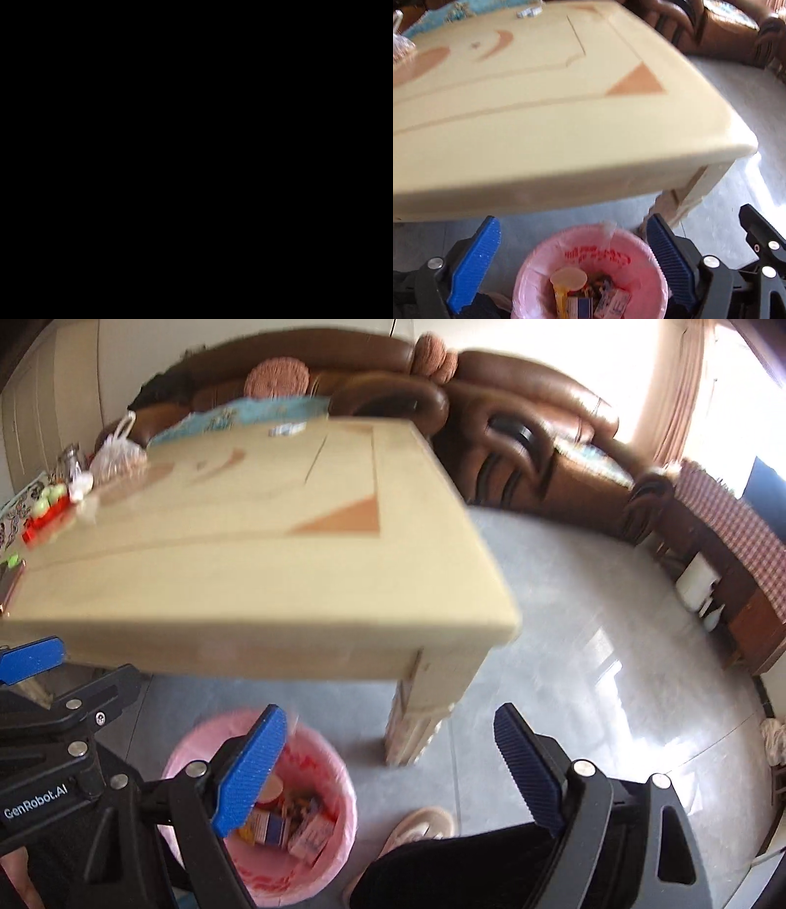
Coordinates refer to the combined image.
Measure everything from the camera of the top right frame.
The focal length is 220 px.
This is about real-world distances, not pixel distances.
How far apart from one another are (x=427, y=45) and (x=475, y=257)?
0.746 meters

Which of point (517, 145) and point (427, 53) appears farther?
point (427, 53)

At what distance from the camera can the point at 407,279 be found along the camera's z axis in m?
0.056

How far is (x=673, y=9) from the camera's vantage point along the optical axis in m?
1.097

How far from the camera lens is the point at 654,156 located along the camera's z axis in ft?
0.804

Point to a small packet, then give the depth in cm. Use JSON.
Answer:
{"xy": [529, 12], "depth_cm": 59.1}

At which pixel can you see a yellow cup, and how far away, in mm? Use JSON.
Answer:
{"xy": [566, 284], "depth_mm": 454}

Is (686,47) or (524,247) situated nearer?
(524,247)

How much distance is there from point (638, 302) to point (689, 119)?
367 mm

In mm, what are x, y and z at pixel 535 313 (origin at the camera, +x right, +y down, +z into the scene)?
(-97, 290, 337)

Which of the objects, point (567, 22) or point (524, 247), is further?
point (524, 247)

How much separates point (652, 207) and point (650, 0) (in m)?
1.201

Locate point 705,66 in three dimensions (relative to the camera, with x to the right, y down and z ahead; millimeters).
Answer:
(851, -671, 1366)

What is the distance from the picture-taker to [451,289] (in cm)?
5.8

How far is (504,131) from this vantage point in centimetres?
26.1

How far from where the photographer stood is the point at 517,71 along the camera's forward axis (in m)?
0.352

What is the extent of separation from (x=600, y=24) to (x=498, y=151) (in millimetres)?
468

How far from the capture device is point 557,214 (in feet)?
2.267

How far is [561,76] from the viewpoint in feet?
1.111

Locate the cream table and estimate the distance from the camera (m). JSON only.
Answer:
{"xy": [539, 130], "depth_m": 0.262}

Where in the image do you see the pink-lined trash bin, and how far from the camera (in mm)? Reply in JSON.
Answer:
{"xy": [536, 268], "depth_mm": 367}
